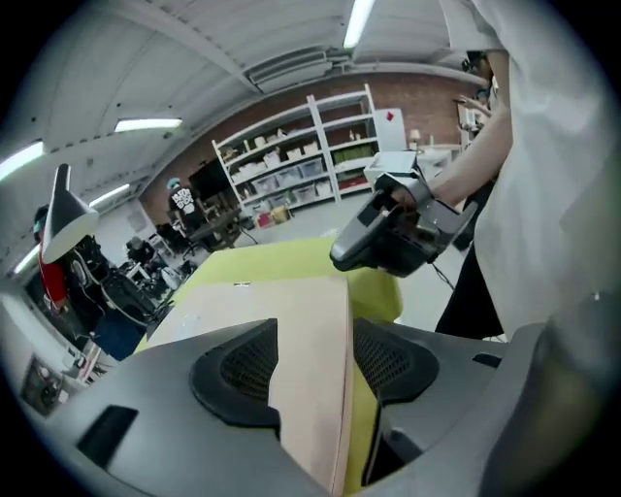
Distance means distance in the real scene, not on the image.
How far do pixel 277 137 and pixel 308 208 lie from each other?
152.5 cm

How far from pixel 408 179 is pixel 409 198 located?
0.076 feet

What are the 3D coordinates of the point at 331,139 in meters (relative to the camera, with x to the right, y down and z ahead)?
(0.336, -2.260, 2.629)

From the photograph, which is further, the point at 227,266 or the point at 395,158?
the point at 227,266

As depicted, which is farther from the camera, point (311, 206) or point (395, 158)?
point (311, 206)

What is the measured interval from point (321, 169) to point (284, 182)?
0.75 meters

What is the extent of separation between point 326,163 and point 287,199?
3.395 feet

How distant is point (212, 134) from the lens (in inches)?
102.82

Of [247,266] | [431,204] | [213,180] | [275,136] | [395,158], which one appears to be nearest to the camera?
[431,204]

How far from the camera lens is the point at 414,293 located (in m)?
1.16

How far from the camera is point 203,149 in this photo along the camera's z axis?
9.127 ft

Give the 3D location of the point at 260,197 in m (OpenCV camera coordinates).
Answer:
(-1.187, -1.103, 2.993)

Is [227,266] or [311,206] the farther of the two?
[311,206]

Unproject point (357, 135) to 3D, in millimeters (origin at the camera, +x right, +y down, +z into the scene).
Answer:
(779, -2077, 2258)

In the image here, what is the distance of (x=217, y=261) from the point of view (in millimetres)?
444

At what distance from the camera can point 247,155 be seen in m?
2.42

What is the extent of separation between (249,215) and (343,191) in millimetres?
2186

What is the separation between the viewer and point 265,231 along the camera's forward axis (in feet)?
9.11

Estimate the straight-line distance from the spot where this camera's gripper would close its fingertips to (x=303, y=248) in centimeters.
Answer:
26.3

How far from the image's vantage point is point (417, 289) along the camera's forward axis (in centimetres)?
117.6

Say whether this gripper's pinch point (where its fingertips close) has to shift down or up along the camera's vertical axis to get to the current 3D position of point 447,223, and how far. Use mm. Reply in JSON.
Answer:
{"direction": "up", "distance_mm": 80}

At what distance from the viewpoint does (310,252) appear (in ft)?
1.13

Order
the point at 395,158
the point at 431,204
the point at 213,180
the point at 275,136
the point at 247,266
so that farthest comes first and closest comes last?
the point at 213,180 > the point at 275,136 > the point at 247,266 > the point at 395,158 > the point at 431,204

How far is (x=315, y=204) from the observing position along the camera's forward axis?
3095 mm

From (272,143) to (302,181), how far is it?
35.85 inches

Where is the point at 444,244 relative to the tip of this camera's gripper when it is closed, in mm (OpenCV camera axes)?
(144, -58, 29)

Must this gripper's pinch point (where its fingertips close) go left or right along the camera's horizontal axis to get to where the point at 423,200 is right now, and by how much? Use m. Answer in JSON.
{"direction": "right", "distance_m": 0.115}
